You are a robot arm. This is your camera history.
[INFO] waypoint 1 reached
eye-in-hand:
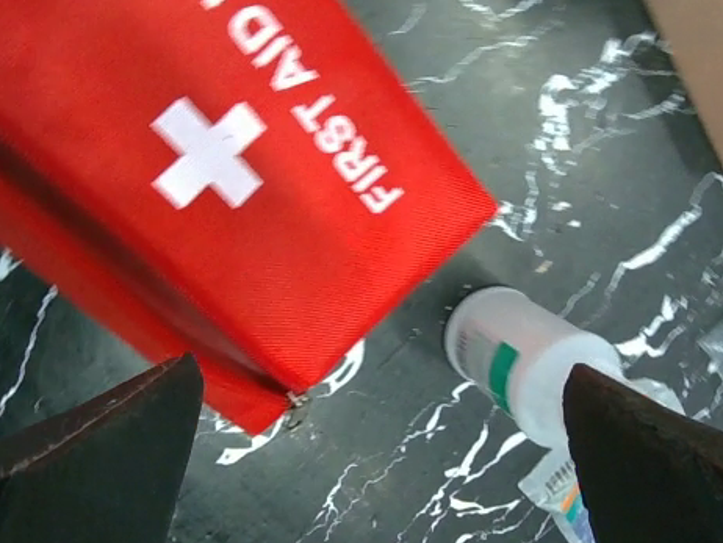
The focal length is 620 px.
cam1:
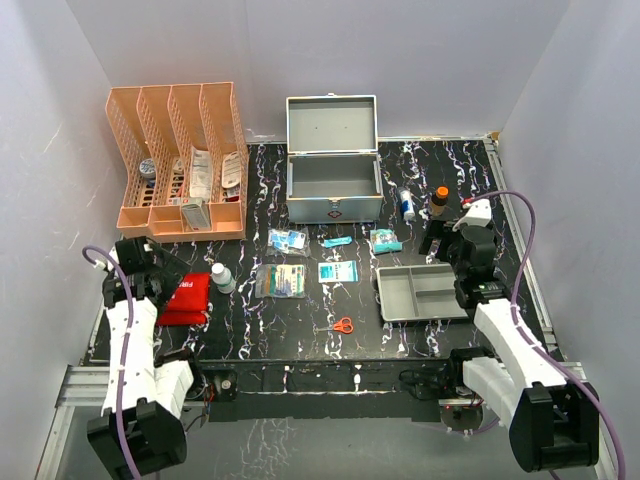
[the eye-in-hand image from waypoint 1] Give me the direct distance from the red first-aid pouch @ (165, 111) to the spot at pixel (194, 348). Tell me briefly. approx 8.4 centimetres
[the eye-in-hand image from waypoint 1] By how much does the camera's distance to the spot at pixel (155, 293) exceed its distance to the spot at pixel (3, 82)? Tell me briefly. About 4.0 centimetres.
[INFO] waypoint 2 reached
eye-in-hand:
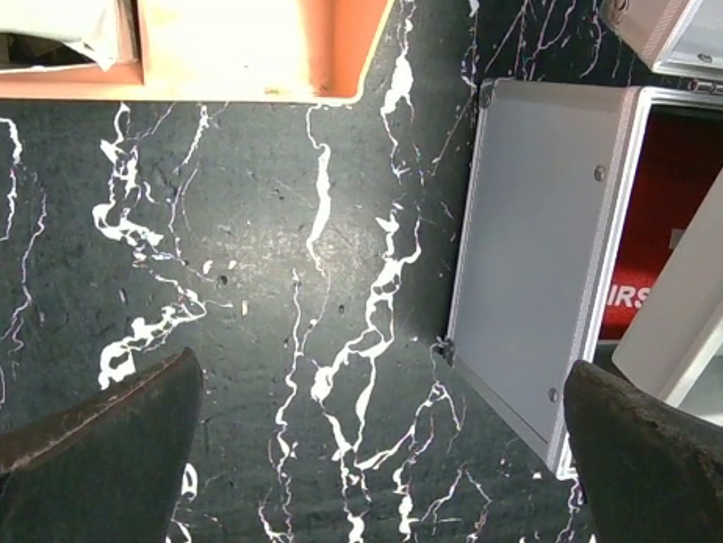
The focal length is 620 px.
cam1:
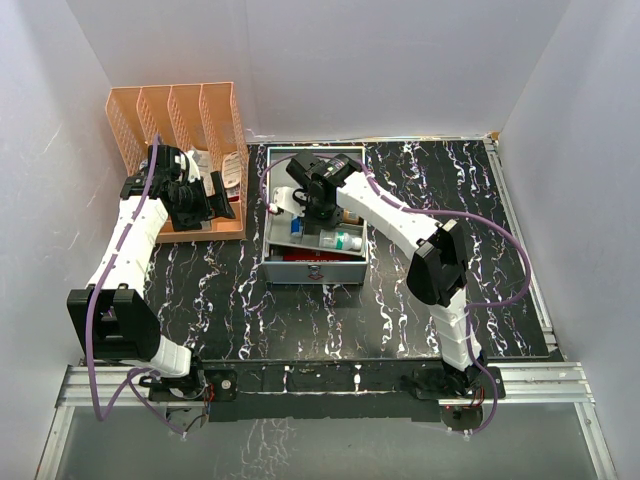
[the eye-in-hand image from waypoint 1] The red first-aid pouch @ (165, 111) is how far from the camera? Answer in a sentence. It's about 18.3 centimetres away.
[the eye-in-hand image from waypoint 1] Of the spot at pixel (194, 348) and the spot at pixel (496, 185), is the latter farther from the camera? yes
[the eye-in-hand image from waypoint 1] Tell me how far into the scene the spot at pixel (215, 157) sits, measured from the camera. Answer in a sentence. The depth is 19.2 centimetres.
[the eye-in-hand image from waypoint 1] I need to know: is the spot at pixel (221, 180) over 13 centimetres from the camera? yes
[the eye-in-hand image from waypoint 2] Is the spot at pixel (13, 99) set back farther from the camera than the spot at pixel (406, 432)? no
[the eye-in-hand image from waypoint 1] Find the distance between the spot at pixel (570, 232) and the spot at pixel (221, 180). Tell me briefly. Approximately 16.2 centimetres.
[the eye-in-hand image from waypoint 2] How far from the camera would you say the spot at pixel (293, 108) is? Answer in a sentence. It's about 28.9 centimetres away.
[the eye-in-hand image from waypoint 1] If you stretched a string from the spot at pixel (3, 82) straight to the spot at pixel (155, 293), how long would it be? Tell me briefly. Estimated: 7.6 centimetres.
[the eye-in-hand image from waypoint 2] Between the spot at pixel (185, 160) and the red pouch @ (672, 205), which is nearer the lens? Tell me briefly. Looks like the spot at pixel (185, 160).
